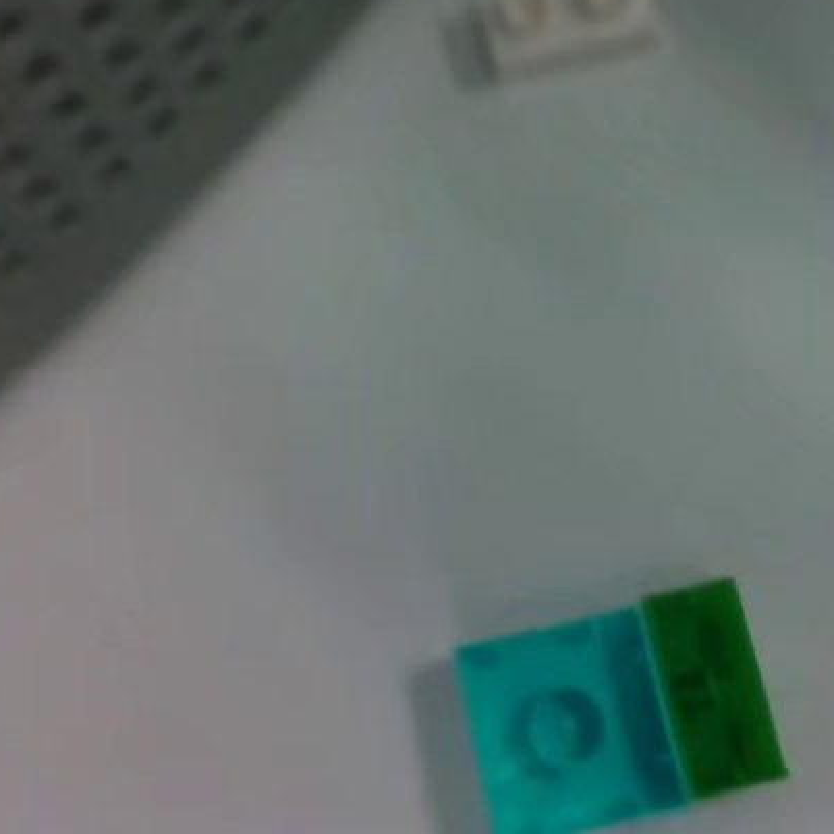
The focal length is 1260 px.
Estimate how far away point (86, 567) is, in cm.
21.4
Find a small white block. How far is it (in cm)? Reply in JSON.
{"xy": [567, 19], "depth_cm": 23.3}
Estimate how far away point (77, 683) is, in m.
0.209
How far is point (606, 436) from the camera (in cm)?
22.1
